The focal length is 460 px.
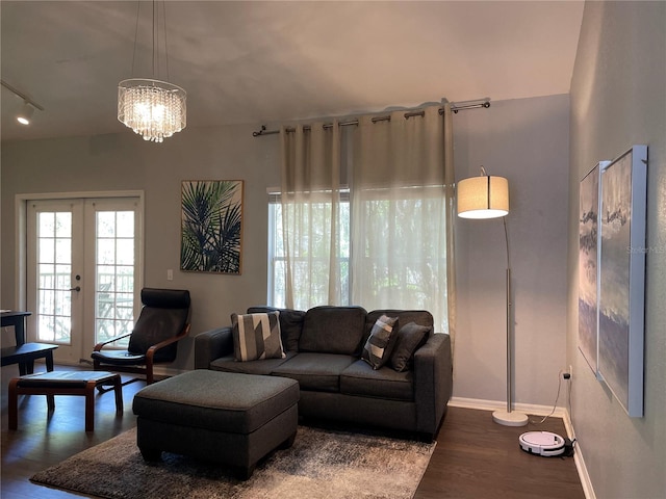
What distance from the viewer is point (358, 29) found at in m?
3.25

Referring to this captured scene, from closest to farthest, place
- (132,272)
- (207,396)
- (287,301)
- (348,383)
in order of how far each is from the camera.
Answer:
(207,396) < (348,383) < (287,301) < (132,272)

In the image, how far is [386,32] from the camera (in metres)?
3.25

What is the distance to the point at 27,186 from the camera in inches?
218

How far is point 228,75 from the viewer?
3.96 metres

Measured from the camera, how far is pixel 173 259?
4902mm

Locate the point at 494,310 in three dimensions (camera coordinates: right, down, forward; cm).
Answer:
(133, 50, 383)

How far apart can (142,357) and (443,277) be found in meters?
2.75

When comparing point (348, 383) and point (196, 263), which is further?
point (196, 263)

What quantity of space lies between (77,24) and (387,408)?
363 centimetres

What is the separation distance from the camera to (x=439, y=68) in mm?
3543

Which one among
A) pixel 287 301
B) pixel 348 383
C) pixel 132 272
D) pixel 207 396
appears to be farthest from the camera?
pixel 132 272

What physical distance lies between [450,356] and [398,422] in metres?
0.78

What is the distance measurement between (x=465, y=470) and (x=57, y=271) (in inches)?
196

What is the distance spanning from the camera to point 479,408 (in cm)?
384

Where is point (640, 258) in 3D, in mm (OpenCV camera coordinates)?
(975, 28, 1474)

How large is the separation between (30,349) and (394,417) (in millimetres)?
3189

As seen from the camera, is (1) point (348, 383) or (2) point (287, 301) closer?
(1) point (348, 383)

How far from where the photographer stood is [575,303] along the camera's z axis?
9.83 ft

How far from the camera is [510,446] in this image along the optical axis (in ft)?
10.1

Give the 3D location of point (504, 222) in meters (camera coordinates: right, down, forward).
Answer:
(1.36, -0.21, 3.69)

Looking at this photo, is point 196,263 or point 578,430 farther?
point 196,263

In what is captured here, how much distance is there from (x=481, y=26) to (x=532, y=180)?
1.28 m
